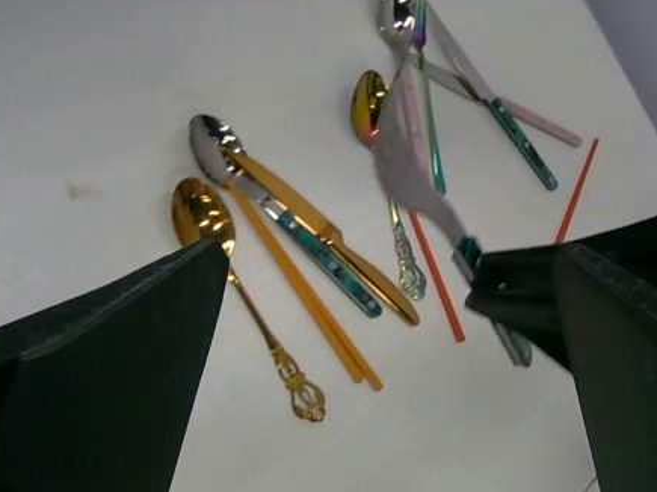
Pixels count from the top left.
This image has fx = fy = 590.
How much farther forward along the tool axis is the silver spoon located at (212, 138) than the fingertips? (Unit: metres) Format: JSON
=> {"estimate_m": 0.219}
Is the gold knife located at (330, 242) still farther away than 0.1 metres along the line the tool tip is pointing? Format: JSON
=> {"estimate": true}
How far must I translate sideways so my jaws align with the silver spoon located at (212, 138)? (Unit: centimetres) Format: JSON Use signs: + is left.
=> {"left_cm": 14.1}
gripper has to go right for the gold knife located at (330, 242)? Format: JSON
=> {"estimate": false}
